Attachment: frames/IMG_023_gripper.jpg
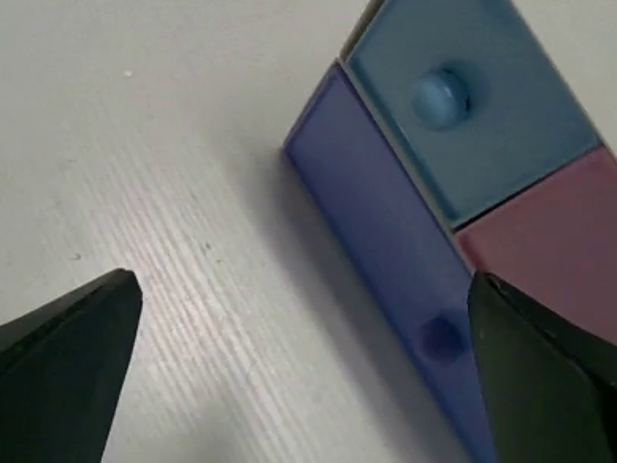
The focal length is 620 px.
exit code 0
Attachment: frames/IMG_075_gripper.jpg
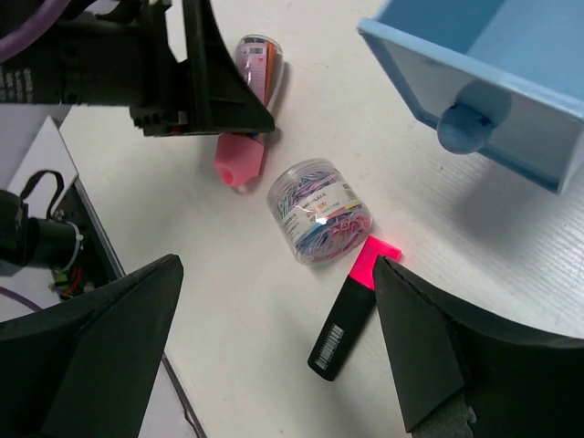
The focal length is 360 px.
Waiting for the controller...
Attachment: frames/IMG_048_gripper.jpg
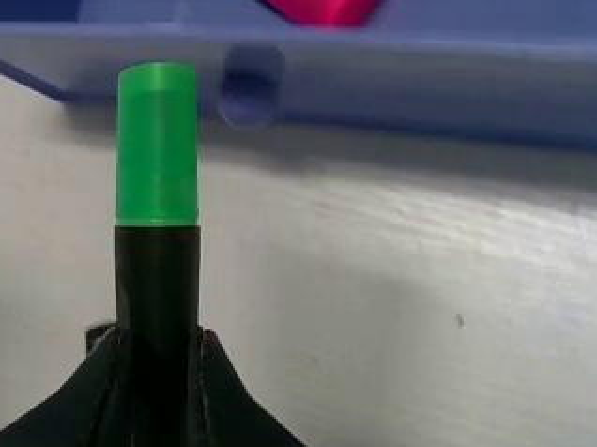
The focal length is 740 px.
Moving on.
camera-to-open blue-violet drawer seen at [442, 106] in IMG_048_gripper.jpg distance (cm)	21.6
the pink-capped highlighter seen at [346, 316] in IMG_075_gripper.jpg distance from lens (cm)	24.8
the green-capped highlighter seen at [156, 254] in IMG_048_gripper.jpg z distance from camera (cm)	13.2
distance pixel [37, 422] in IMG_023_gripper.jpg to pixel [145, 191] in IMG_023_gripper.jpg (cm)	18.3
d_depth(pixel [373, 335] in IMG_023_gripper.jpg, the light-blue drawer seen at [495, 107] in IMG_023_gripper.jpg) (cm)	11.4
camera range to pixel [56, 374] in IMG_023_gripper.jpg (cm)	10.8
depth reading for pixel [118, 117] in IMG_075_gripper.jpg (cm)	50.7
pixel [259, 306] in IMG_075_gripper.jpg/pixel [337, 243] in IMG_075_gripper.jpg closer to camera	pixel [337, 243] in IMG_075_gripper.jpg
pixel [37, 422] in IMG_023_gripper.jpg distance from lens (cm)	10.1
